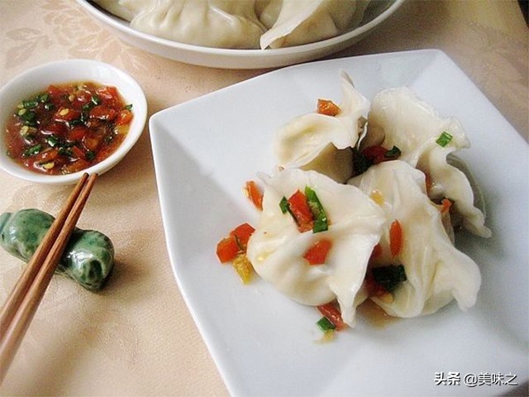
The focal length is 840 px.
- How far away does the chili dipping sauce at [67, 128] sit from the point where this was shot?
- 42.5 cm
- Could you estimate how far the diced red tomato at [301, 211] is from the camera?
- 35.9 cm
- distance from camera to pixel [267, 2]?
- 47.5 cm
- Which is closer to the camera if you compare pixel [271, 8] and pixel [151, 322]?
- pixel [151, 322]
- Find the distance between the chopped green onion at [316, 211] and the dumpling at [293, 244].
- 1.9 cm
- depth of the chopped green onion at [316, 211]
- 35.9 cm
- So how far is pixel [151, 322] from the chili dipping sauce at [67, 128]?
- 11.9 cm
